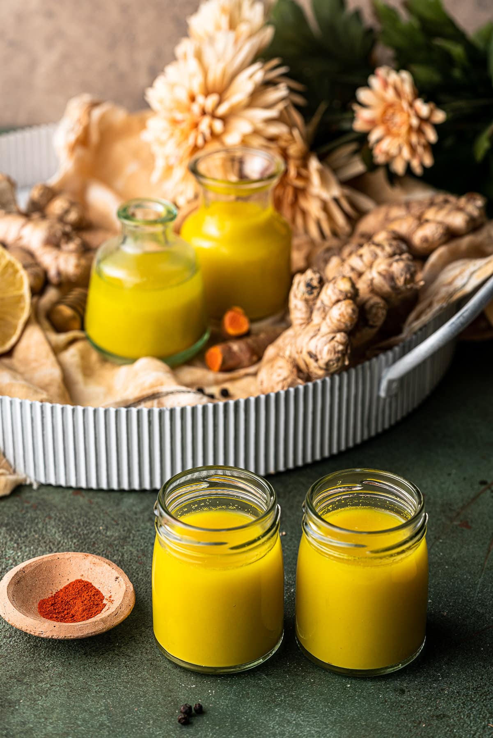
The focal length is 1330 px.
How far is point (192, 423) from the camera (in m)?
0.74
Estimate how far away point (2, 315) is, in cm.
83.6
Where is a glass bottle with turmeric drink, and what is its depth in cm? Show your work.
Location: (240, 232)
Opposite edges: (230, 148), (251, 320)
Apparent size = √((251 - 230)² + (320 - 148)²) = 173 px
Actual size ≈ 11.0 cm
Depth = focal length × actual size / apparent size = 1330 × 11.0 / 173 = 84.6 cm
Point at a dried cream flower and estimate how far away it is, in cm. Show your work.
Location: (212, 105)
Opposite edges: (154, 178), (261, 39)
Apparent size = √((261 - 154)² + (178 - 39)²) = 175 px
Actual size ≈ 11.5 cm
Depth = focal length × actual size / apparent size = 1330 × 11.5 / 175 = 87.4 cm
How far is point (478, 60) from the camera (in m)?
0.93
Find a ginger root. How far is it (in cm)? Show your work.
Location: (312, 333)
Opposite edges: (274, 391), (344, 276)
Apparent size = √((344 - 274)² + (391 - 276)²) = 135 px
Actual size ≈ 7.8 cm
Depth = focal length × actual size / apparent size = 1330 × 7.8 / 135 = 76.8 cm
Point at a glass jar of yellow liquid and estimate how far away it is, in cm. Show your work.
Location: (217, 570)
Opposite edges: (216, 468), (218, 673)
Apparent size = √((218 - 216)² + (673 - 468)²) = 205 px
Actual size ≈ 9.9 cm
Depth = focal length × actual size / apparent size = 1330 × 9.9 / 205 = 64.2 cm
